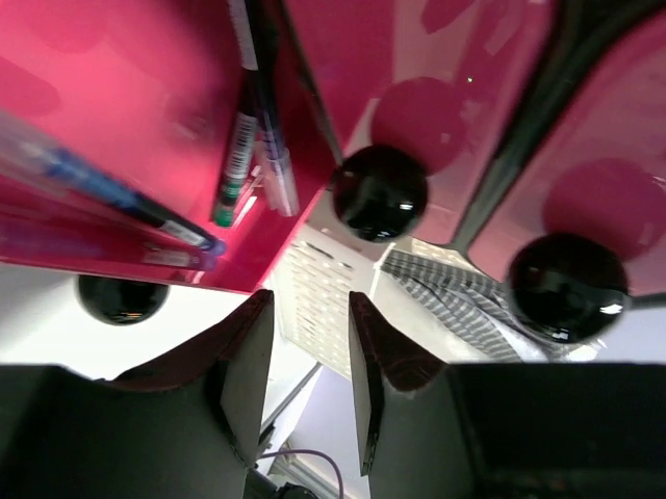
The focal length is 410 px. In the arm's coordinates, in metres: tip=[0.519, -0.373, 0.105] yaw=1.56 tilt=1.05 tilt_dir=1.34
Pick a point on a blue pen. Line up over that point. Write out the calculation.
Blue pen: pixel (33, 153)
Where the gripper would land: (175, 224)
Error right in the image ≈ -0.021 m
Error up in the image ≈ 0.060 m
Image right, in the arm's axes = (cos(yaw), sin(yaw)) = (cos(1.56), sin(1.56)) = (0.011, 1.000)
Image up, in the arm's axes = (-sin(yaw), cos(yaw)) = (-1.000, 0.011)
Move = error right · image right + error up · image up = -0.021 · (0.011, 1.000) + 0.060 · (-1.000, 0.011) = (-0.060, -0.020) m
New position = tip + move = (0.519, -0.373) + (-0.060, -0.020) = (0.459, -0.393) m
Distance to move = √((-0.060)² + (-0.020)²) = 0.063 m
Lined up before the move (within 0.02 m)? 0.063 ≥ 0.02, so no
